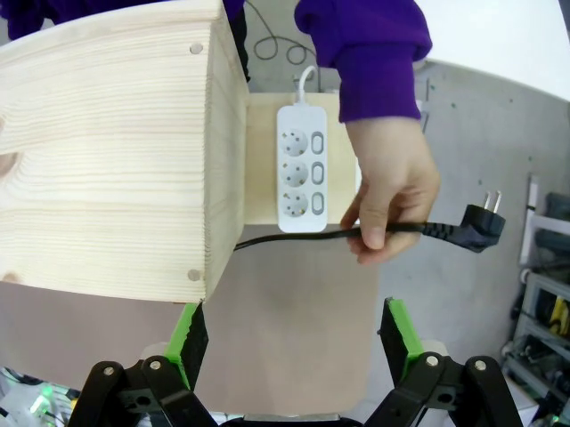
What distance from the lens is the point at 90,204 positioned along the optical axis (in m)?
0.185

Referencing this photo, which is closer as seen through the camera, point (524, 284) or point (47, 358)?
point (47, 358)

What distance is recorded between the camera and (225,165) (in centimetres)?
26.6

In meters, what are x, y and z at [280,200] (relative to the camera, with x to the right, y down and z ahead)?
(-0.007, -0.027, 0.444)

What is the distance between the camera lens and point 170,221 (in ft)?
0.621

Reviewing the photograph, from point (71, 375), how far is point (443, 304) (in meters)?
1.665

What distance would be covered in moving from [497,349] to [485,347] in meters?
0.116

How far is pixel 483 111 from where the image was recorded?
1.408 m

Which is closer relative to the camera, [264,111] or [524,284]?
[264,111]

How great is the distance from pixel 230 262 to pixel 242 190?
0.528ft

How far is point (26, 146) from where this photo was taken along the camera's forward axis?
0.176 meters

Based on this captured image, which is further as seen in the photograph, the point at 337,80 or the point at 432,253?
the point at 432,253

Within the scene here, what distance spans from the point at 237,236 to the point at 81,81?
25.3 cm

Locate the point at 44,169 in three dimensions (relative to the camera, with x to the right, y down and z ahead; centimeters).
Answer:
(-16.9, -3.6, 18.0)

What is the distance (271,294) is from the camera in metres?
0.556

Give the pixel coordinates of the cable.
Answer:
(303,237)

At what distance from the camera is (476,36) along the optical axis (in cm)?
50.9

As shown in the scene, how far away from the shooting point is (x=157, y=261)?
0.633ft
